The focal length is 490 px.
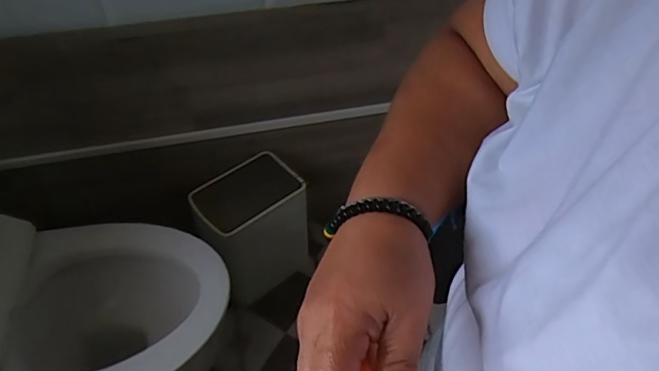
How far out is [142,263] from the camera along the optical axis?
0.901 metres

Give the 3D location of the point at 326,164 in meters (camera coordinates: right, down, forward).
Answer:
(-0.008, -0.055, 1.283)

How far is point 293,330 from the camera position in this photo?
3.919 ft

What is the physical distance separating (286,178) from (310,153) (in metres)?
0.142

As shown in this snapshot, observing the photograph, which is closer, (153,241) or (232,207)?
(153,241)

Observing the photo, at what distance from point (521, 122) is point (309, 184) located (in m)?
1.068

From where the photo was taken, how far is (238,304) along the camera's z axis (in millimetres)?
1204

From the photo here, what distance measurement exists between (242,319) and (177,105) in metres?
0.548

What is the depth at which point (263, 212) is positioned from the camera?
107.7 centimetres

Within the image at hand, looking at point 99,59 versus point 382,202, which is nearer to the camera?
point 382,202

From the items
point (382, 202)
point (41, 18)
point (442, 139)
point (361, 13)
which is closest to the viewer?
point (382, 202)

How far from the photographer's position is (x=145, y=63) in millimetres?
959

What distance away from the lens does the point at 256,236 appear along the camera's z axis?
112.4 centimetres

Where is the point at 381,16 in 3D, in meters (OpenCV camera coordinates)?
(0.112, -0.364, 1.046)

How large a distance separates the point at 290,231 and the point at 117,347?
459 mm

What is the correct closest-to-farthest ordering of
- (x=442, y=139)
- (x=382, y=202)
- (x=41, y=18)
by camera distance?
(x=382, y=202)
(x=442, y=139)
(x=41, y=18)

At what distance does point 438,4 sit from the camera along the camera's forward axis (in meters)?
1.096

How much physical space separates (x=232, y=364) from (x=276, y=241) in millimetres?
303

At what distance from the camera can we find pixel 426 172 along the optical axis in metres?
0.289

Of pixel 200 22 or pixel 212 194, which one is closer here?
pixel 200 22

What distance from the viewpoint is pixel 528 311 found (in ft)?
0.635

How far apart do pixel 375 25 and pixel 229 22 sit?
31.6cm

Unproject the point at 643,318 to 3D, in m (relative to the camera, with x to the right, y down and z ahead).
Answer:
(0.099, 0.042, 0.154)
